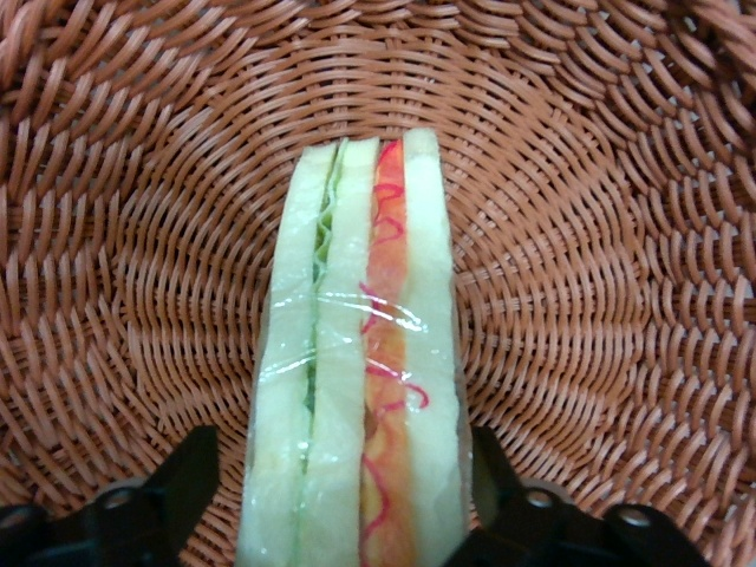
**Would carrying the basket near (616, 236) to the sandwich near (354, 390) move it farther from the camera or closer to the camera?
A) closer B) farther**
A

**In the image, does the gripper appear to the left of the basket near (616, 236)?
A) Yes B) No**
A

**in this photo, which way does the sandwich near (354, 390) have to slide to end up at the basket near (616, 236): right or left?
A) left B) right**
B

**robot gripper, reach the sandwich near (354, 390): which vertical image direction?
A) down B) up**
B

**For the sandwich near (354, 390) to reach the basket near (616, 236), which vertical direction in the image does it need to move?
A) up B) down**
A

